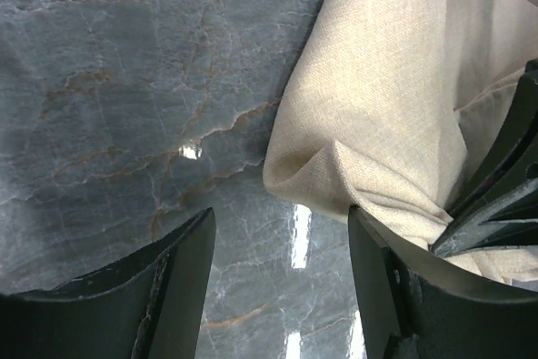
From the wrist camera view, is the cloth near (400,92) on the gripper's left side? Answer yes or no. No
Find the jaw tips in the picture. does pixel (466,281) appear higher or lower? Lower
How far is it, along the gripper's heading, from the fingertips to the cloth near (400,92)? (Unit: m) 0.082 metres
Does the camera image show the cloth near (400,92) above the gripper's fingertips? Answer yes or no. Yes
